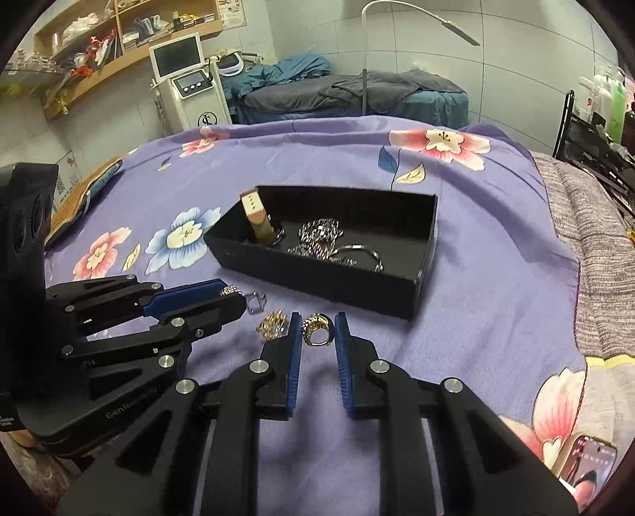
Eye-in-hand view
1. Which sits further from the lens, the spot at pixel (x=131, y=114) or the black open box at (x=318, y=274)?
spot at pixel (x=131, y=114)
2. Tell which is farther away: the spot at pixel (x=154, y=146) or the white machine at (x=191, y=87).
white machine at (x=191, y=87)
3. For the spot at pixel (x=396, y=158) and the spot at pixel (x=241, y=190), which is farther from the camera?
spot at pixel (x=241, y=190)
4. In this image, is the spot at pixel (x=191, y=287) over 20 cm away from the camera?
no
